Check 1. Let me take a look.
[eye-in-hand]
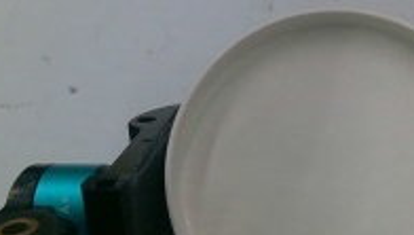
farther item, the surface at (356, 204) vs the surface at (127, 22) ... surface at (127, 22)
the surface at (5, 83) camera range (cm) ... 34.7
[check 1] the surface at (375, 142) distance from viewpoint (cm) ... 7.5
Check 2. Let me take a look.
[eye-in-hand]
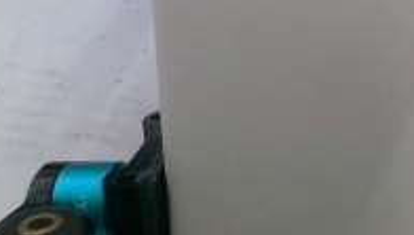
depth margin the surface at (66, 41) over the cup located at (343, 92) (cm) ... 26.7
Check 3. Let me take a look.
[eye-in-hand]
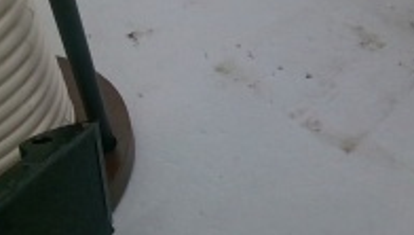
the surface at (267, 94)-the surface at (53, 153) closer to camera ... surface at (53, 153)
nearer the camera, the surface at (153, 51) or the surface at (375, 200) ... surface at (375, 200)
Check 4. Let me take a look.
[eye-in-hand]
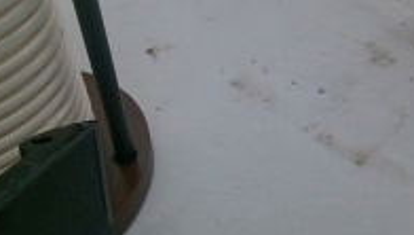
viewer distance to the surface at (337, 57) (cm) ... 22.9
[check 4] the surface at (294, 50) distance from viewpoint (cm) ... 23.6
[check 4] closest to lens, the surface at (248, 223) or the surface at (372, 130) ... surface at (248, 223)
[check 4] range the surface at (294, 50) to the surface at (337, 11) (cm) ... 4.8
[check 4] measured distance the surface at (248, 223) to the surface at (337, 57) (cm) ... 10.9
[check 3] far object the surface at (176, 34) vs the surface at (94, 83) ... surface at (176, 34)
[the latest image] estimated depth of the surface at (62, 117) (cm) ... 15.1
